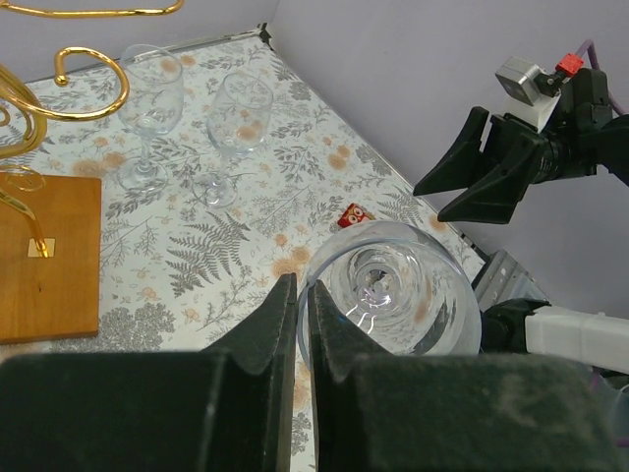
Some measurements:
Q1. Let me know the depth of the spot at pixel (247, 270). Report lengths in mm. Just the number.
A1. 552

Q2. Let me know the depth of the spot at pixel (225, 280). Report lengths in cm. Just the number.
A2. 53.1

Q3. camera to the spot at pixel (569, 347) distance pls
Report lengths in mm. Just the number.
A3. 472

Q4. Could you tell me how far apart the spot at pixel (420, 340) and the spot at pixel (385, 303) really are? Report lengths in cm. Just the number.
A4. 2.3

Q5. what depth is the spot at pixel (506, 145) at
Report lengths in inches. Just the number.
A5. 16.6

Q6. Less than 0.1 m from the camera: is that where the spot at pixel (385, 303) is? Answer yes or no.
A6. No.

